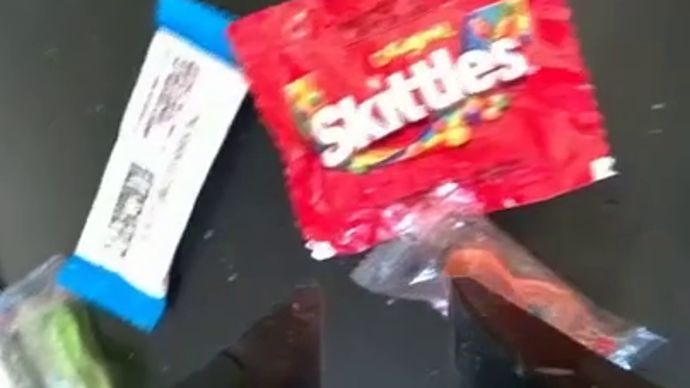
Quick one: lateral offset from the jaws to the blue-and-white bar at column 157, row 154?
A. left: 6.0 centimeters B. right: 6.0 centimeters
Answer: A
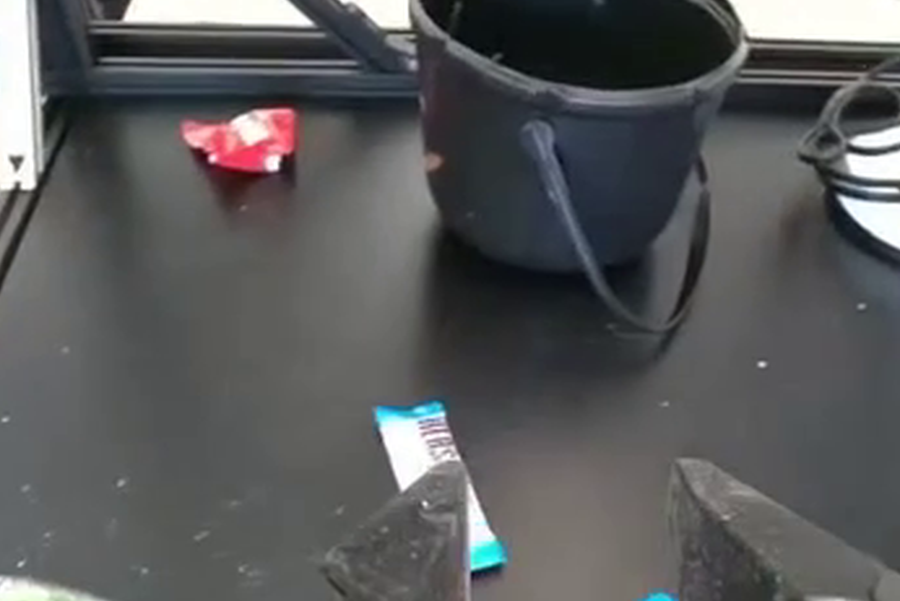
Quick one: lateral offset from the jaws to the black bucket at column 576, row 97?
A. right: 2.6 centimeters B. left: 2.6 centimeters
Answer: A
